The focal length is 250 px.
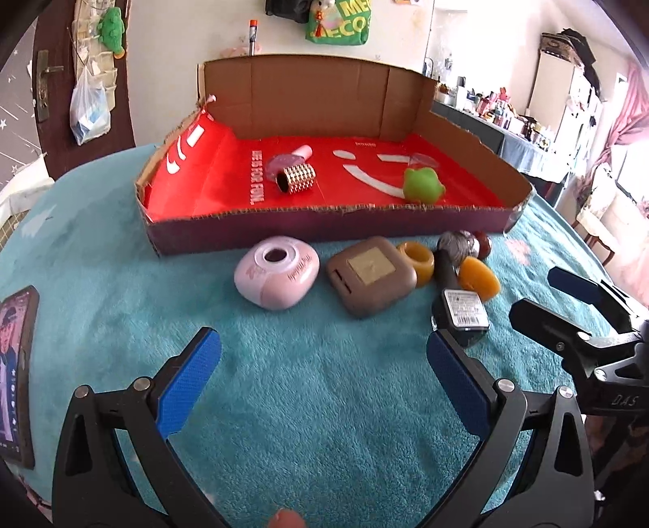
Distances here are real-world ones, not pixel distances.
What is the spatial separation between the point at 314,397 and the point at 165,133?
1.549 metres

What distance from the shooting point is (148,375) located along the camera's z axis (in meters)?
0.103

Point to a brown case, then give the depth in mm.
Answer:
(371, 270), 151 mm

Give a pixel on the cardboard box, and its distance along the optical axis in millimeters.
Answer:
(325, 234), 183 millimeters

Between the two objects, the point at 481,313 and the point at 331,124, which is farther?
the point at 331,124

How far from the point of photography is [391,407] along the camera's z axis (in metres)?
0.110

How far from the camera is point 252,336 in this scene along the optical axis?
0.435 ft

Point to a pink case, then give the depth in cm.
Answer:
(277,273), 13.7 cm

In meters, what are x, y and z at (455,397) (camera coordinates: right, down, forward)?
(0.051, 0.052, 0.075)

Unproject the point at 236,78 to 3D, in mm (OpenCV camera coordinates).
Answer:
(-124, -261, 278)

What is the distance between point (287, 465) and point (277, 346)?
66 millimetres

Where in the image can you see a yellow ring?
[418, 260]

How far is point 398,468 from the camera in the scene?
8.5 centimetres

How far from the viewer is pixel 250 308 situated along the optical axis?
146mm

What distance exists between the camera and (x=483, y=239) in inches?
7.49

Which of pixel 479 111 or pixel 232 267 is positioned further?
pixel 479 111

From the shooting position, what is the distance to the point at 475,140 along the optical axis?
25.8 cm

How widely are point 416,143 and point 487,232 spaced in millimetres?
227

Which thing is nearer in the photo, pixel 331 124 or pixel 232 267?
pixel 232 267

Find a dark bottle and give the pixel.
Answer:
(460, 307)

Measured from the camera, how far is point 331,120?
1.174ft

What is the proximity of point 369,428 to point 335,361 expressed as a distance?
42 millimetres

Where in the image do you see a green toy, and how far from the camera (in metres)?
(423, 185), 0.227 metres
